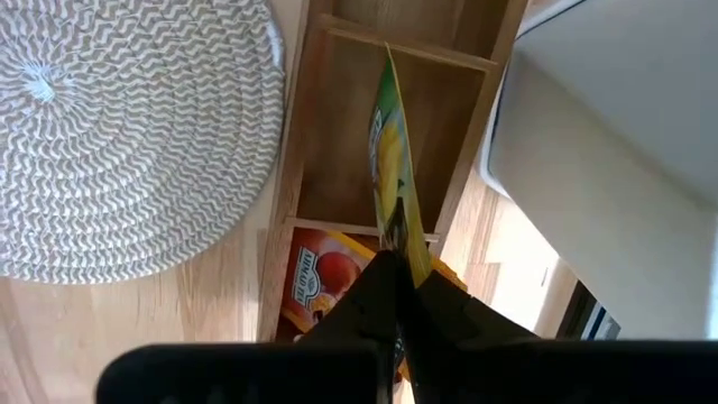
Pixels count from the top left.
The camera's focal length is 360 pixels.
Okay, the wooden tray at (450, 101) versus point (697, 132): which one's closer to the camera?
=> point (697, 132)
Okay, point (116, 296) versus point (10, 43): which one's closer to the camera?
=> point (10, 43)
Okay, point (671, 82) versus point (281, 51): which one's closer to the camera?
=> point (671, 82)
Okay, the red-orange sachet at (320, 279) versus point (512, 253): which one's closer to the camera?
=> the red-orange sachet at (320, 279)
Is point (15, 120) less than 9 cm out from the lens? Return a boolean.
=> false
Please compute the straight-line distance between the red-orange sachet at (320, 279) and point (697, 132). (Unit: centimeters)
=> approx. 14.1 cm
